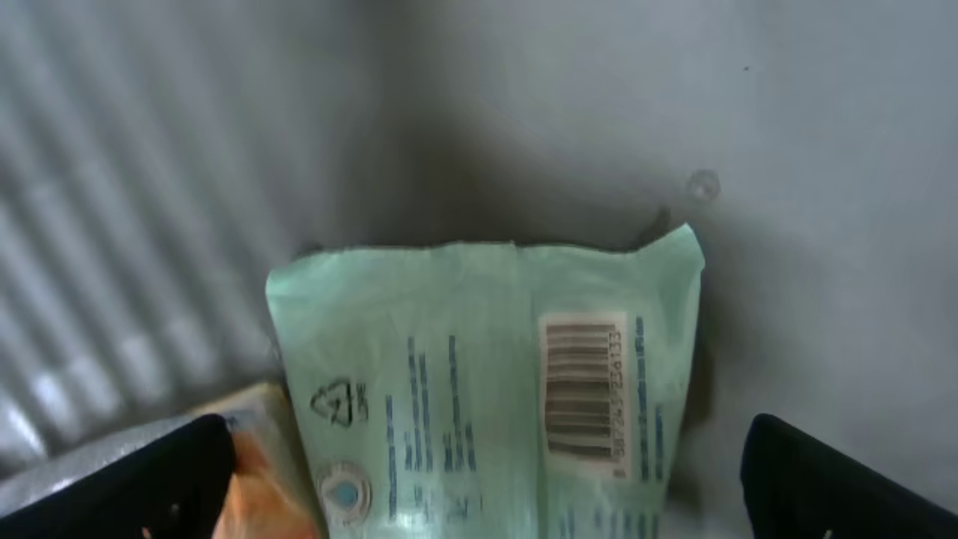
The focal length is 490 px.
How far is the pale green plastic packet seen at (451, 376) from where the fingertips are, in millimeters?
approx 15 mm
